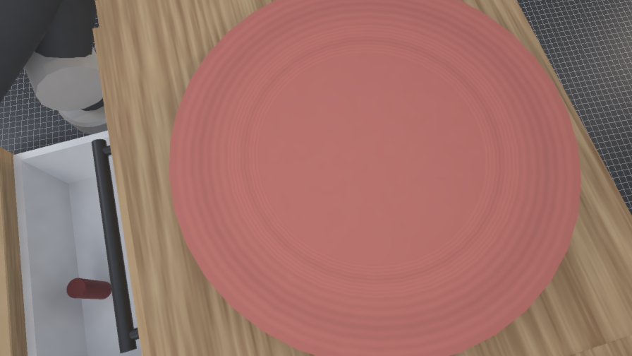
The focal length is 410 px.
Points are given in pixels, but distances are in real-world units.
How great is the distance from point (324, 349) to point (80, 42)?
0.404 meters

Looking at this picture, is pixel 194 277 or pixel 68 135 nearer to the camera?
pixel 194 277

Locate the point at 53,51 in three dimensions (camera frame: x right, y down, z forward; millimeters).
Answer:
(-273, -131, 428)

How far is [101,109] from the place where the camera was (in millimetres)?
528

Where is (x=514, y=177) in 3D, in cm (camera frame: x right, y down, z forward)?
(11.9, 0.0, 24.6)

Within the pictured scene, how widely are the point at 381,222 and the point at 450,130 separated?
2.96 inches

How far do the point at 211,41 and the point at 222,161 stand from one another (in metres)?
0.095

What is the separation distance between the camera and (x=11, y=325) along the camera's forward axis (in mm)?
368

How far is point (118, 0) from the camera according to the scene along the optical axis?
29.8cm

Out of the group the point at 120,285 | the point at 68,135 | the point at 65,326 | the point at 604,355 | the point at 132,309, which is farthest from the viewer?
the point at 68,135

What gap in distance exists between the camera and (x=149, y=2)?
0.297 m

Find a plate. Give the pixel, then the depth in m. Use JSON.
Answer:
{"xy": [374, 175], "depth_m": 0.252}

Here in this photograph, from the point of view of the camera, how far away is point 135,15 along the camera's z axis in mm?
294

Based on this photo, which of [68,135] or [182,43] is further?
[68,135]

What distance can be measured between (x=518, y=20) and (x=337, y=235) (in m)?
0.201

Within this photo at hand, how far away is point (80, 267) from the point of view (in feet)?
1.592

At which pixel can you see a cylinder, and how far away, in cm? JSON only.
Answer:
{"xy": [88, 289], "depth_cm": 42.8}

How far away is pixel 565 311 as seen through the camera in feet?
0.760

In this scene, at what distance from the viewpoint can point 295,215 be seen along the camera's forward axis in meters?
0.245
